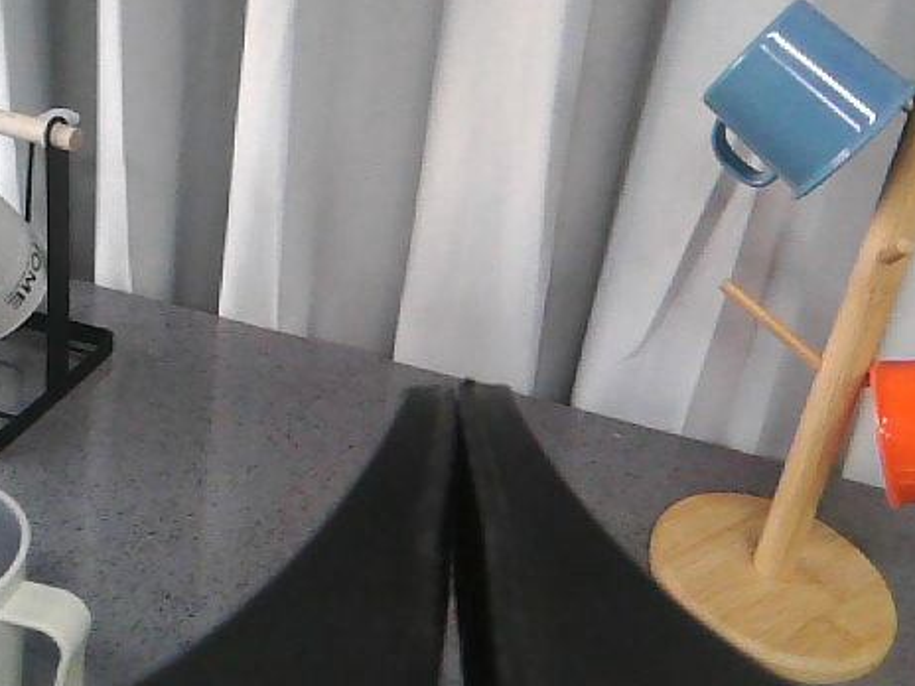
grip width for the cup at 807,95: 2.6 inches.
distance camera to the cup at 807,95: 16.8 inches.
